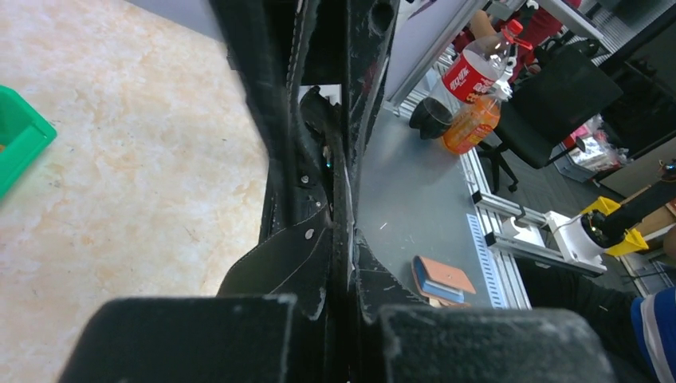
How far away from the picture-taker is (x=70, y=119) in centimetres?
48.9

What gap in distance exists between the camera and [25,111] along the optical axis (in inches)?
15.85

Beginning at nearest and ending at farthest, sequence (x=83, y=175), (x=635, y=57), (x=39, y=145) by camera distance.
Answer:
(x=39, y=145), (x=83, y=175), (x=635, y=57)

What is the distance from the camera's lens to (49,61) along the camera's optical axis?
0.526 metres

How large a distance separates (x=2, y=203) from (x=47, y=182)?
0.048m

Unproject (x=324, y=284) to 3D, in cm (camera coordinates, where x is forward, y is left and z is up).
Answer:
(8.7, 0.5, -2.4)

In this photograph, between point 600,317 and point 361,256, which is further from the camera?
point 600,317

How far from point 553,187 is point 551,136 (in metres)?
0.923

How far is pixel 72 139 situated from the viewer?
47.4 cm

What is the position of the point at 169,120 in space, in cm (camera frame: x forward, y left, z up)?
(57.2, 29.1, 11.8)

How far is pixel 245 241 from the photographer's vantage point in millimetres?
516

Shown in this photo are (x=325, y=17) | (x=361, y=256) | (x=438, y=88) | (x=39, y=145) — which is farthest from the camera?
(x=438, y=88)

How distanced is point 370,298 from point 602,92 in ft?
9.696

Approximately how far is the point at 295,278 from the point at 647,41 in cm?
512.8

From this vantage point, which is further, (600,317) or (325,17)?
(600,317)

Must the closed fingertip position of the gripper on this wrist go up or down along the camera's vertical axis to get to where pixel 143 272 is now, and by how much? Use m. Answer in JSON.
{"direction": "down", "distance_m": 0.081}

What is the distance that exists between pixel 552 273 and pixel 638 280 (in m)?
2.988

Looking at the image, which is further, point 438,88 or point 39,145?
point 438,88

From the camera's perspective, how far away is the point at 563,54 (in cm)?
248.0

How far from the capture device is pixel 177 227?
47.9 cm

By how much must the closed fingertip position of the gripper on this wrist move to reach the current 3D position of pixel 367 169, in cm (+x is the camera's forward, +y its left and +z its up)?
(59.6, -5.2, 6.7)

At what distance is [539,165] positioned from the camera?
2.279 metres

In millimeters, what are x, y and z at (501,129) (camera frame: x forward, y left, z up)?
(2310, -1065, 416)

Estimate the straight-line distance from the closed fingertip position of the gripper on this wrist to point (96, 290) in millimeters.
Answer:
384

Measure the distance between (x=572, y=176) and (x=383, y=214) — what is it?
3685mm

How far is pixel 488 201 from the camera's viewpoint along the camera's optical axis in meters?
0.875

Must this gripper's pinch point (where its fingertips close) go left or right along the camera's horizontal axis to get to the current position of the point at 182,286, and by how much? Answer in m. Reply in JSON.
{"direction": "left", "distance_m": 0.206}
